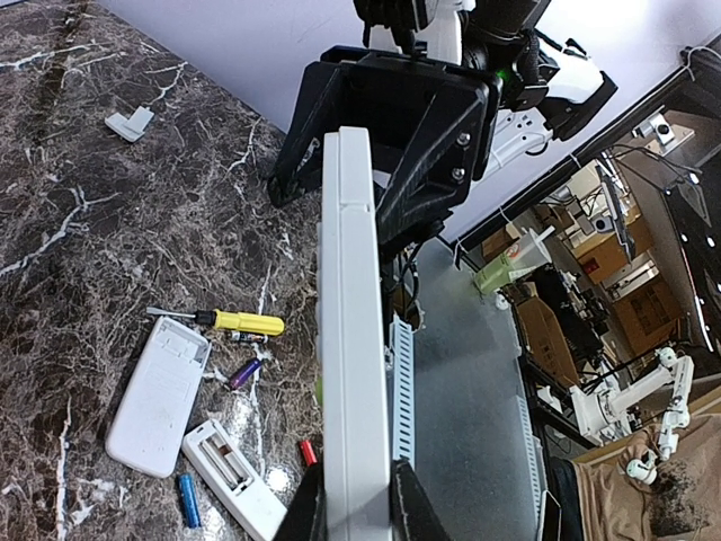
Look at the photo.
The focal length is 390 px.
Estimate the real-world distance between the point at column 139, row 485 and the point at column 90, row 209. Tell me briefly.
Estimated: 10.1 inches.

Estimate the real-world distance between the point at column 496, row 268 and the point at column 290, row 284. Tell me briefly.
Estimated: 22.1 inches.

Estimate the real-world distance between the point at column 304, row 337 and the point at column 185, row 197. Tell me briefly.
Estimated: 8.4 inches.

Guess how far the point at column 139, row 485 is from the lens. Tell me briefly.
It's 8.9 inches away.

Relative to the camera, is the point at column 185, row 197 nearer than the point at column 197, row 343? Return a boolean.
False

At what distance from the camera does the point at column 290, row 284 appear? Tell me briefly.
About 18.1 inches.

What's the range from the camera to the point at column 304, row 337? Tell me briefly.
It's 16.9 inches away.

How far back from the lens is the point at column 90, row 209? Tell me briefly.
Estimated at 12.4 inches.

